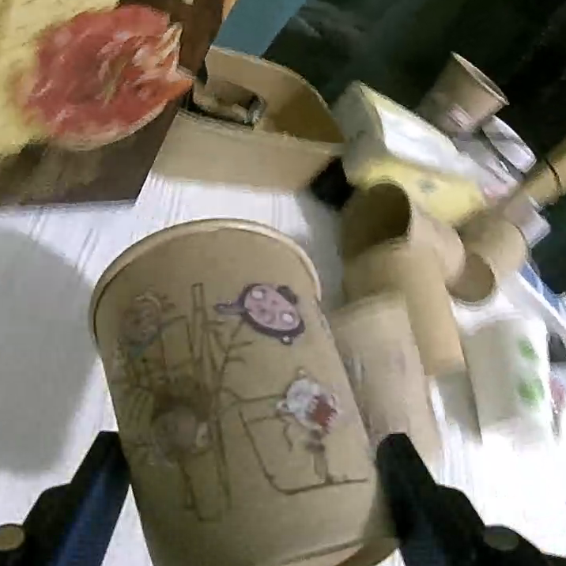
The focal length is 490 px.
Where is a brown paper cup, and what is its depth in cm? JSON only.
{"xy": [257, 495], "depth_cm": 8.6}
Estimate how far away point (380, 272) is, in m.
0.290
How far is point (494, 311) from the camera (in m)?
0.446
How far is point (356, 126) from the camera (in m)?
0.358
